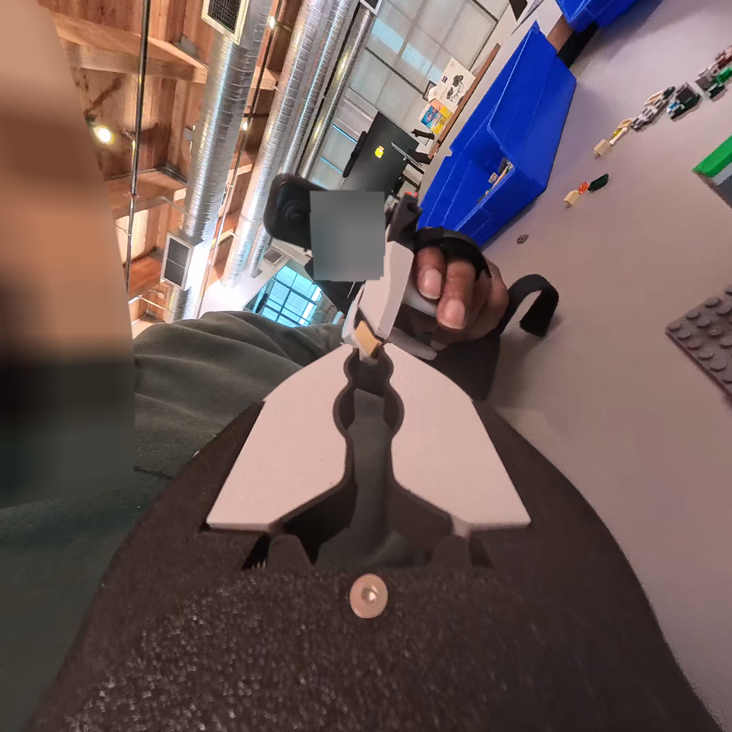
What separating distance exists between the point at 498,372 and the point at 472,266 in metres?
0.132

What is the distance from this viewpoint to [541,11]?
79.5cm

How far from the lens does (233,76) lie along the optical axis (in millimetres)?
3024

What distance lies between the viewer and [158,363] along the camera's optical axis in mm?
290

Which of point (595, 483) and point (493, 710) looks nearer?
point (493, 710)

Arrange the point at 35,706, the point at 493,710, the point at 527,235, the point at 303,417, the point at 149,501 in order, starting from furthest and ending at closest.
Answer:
the point at 527,235
the point at 149,501
the point at 35,706
the point at 303,417
the point at 493,710

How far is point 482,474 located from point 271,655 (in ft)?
0.167

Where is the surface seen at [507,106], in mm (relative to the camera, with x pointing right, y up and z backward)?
(166, 302, -379)

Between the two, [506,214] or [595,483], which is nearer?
[595,483]

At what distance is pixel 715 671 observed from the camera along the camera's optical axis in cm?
9.6

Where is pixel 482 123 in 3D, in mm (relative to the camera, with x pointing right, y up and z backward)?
(212, 440, -588)

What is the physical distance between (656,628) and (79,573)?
9.38 inches

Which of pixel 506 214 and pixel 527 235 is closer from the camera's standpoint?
pixel 527 235

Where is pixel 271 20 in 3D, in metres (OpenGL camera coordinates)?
(-1.173, 4.299, -4.086)

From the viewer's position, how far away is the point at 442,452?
3.09 inches

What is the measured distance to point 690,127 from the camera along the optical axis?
227mm

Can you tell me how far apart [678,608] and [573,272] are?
0.745 feet

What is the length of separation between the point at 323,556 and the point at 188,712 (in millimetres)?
194

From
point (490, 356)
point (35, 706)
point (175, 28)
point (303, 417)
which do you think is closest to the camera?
point (303, 417)

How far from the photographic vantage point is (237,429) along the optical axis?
86 millimetres

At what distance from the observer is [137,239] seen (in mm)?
4181

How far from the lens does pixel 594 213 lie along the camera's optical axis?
274 mm

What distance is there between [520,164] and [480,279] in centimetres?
26.3
